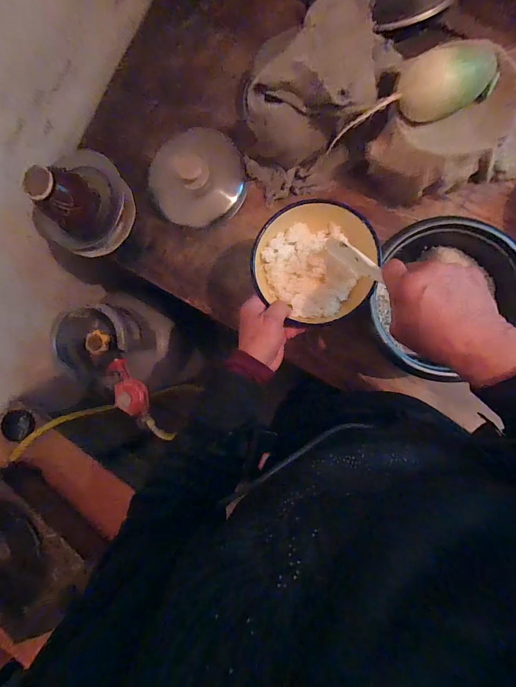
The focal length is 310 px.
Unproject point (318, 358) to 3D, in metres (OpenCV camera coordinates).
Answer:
(0.112, 0.029, 0.575)

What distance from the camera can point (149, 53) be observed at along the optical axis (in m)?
0.618

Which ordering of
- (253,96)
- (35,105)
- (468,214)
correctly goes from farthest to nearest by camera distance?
1. (35,105)
2. (468,214)
3. (253,96)

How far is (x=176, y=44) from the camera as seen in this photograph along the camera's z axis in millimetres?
597

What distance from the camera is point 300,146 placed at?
527 mm

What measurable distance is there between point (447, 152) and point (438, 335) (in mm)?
343

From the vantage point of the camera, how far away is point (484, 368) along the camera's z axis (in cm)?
26.3

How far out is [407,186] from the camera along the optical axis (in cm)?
50.0

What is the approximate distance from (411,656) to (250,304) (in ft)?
1.228

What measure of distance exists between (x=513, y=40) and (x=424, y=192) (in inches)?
15.06

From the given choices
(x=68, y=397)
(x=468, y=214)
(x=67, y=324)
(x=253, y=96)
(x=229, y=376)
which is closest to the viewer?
(x=229, y=376)

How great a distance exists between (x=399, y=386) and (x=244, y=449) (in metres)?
0.318

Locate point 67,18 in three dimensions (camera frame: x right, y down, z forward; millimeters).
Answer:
(-361, -616, 583)

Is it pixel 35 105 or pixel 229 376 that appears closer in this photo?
pixel 229 376

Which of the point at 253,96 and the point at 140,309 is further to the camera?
the point at 140,309

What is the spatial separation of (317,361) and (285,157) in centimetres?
37.5

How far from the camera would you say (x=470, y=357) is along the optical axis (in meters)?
0.270

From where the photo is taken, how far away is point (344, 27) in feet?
1.568

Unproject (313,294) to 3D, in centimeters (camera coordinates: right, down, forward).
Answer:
(8.1, -7.1, 44.8)

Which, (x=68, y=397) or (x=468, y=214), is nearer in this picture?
(x=468, y=214)

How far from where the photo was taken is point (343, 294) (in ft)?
1.474

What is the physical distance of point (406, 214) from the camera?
575 millimetres

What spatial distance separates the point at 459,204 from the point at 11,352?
1134 mm
